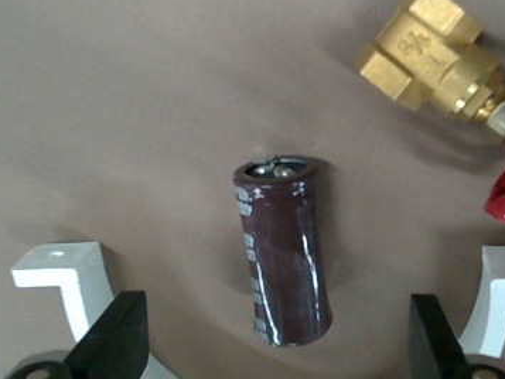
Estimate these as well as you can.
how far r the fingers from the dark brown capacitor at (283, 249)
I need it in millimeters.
28
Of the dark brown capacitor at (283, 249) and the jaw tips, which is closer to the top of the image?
the dark brown capacitor at (283, 249)
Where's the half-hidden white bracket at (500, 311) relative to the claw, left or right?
right
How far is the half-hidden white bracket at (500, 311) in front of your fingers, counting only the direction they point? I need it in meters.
0.018
